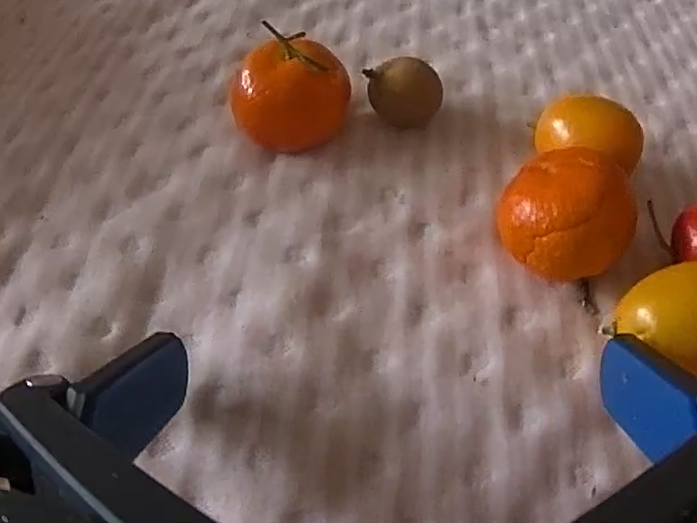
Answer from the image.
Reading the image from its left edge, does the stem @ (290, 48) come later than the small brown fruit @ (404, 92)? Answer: No.
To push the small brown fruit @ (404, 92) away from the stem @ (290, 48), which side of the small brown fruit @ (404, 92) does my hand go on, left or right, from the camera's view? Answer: Left.
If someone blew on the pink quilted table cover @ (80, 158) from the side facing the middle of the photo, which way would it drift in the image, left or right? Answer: Left.
